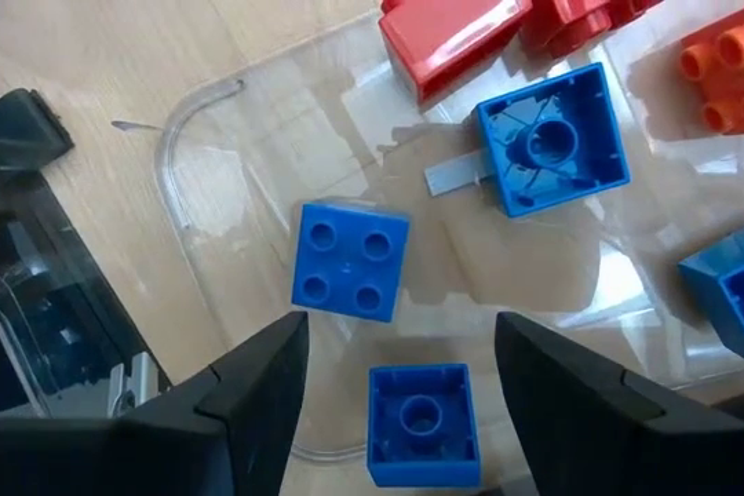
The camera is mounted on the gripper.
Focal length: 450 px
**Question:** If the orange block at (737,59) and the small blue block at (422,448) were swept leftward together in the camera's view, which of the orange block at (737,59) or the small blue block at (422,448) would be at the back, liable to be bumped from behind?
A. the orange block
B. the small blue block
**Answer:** A. the orange block

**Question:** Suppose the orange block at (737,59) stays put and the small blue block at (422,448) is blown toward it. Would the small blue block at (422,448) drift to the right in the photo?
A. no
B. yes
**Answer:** B. yes

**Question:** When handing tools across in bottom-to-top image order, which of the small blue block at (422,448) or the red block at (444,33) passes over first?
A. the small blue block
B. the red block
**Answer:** A. the small blue block

